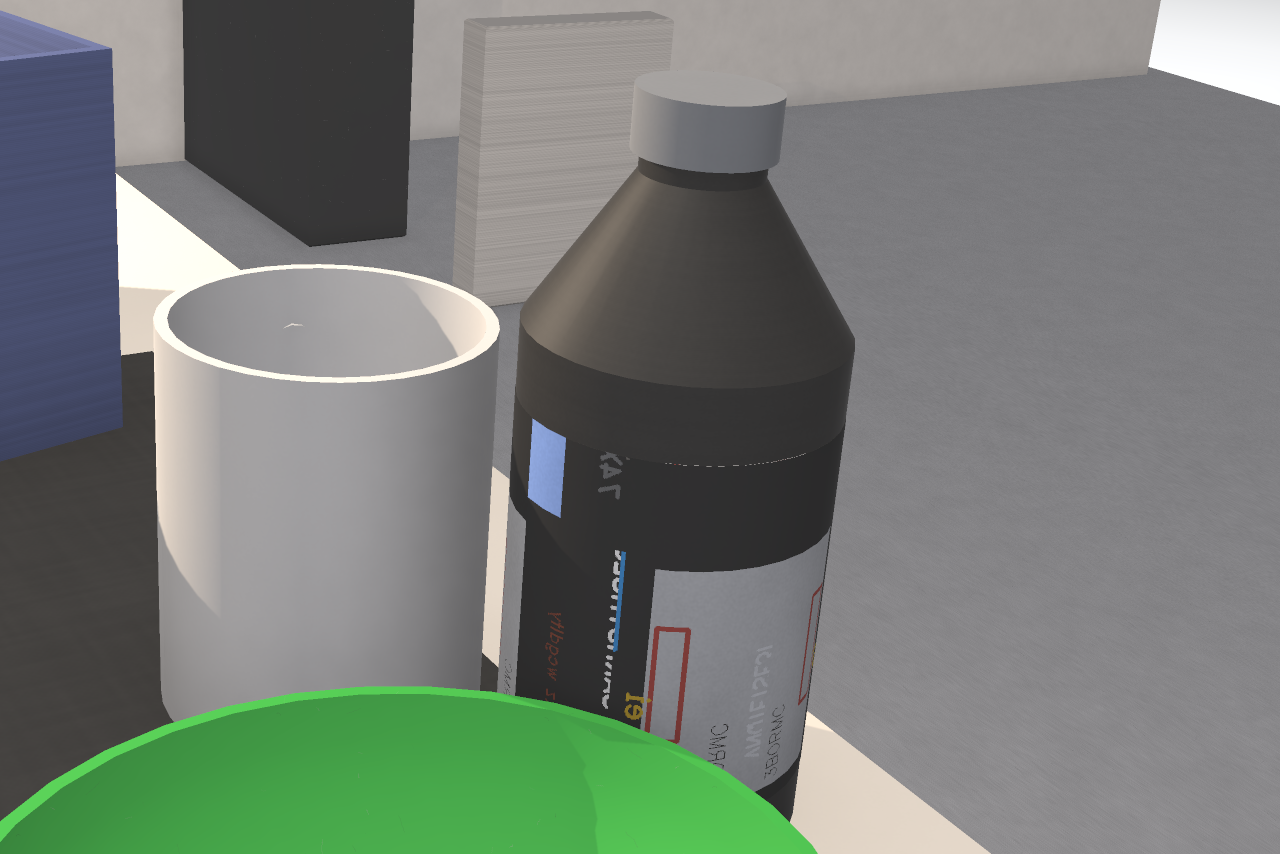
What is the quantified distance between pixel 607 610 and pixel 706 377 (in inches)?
2.13

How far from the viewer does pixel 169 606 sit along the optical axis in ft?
1.413

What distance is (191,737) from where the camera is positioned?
14.50 inches

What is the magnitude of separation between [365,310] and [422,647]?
88mm

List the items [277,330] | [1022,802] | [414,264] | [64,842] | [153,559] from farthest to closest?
[414,264]
[1022,802]
[153,559]
[277,330]
[64,842]

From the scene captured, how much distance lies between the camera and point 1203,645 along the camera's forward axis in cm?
231.2

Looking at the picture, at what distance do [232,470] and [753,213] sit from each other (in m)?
0.126

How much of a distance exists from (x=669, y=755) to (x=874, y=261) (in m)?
3.337

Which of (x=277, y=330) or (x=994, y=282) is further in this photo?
(x=994, y=282)

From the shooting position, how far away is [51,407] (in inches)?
22.48

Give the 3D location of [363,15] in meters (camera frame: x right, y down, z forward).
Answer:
(-0.491, -0.731, 3.342)

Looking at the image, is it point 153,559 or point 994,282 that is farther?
point 994,282

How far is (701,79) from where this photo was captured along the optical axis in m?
0.375

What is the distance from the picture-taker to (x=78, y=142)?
21.59 inches

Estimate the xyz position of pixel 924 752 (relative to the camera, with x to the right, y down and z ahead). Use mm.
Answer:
(308, 352, 2035)

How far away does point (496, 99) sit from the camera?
308.2cm

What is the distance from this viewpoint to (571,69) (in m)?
3.141
